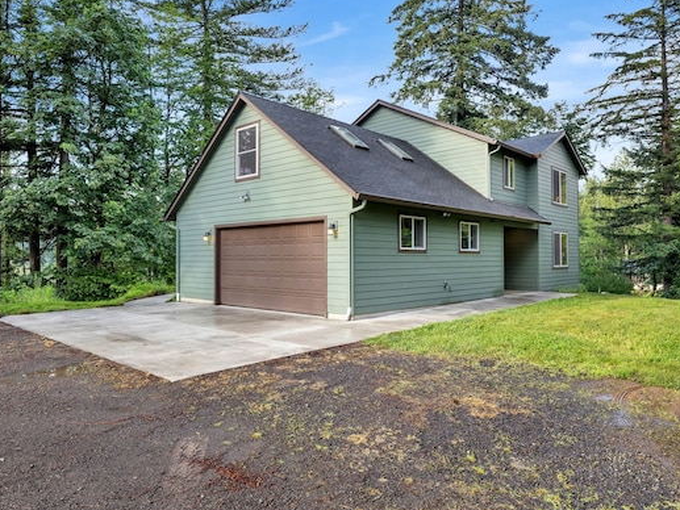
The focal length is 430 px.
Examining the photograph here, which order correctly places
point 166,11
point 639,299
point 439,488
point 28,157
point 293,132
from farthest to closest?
1. point 166,11
2. point 28,157
3. point 639,299
4. point 293,132
5. point 439,488

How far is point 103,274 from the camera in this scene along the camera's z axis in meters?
13.2

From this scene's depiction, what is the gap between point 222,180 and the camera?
38.1 ft

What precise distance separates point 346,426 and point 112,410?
209 cm

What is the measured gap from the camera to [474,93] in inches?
828

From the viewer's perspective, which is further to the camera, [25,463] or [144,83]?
[144,83]

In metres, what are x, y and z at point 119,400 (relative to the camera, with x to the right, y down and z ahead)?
(-2.06, 1.36, 4.07)

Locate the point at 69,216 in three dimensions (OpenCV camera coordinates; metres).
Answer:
(-8.11, -1.16, 13.08)

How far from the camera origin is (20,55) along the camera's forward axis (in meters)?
12.5

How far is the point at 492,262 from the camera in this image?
12.6 meters

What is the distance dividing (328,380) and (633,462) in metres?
2.72

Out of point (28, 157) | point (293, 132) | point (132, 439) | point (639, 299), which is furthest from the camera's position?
point (28, 157)

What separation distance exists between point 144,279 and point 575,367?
51.9 feet

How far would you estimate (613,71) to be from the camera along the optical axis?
17734mm

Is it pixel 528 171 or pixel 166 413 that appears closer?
pixel 166 413

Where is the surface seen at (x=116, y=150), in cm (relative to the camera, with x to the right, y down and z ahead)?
(-708, -332, 1380)

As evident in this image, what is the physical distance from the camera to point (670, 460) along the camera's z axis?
8.89 feet

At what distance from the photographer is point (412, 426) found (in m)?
3.33

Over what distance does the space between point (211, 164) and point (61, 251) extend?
6339 mm

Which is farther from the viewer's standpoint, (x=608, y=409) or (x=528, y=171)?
(x=528, y=171)

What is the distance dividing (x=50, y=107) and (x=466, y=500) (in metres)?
15.0

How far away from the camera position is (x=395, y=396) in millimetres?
4036

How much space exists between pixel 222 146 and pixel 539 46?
673 inches
